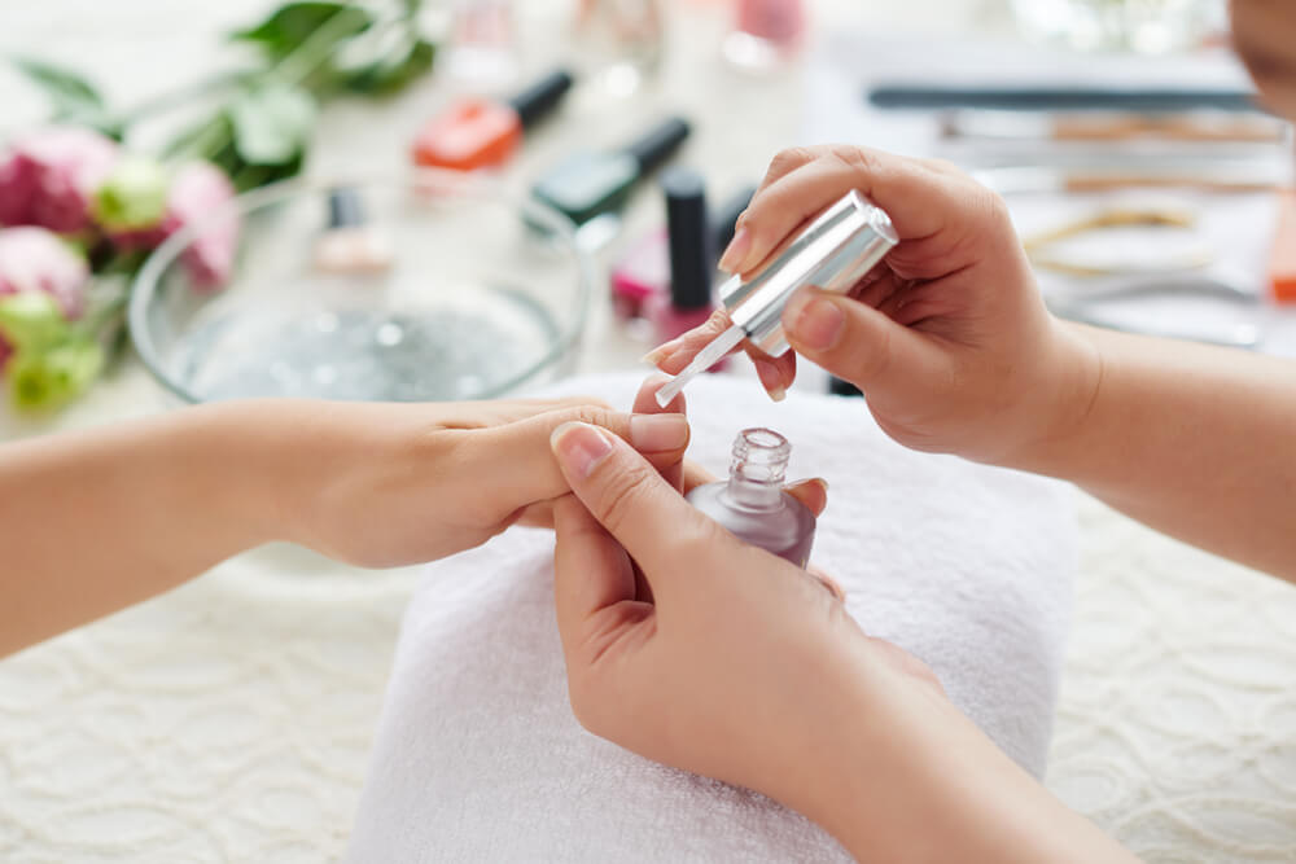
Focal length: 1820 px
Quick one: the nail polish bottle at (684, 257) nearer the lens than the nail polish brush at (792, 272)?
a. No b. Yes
a
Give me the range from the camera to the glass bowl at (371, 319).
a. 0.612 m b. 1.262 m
a
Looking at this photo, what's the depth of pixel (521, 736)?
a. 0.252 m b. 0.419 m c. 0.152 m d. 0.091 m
b
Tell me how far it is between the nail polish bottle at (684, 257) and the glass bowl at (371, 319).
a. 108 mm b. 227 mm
a
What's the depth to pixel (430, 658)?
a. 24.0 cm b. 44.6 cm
b
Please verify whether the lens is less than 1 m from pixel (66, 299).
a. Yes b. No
a
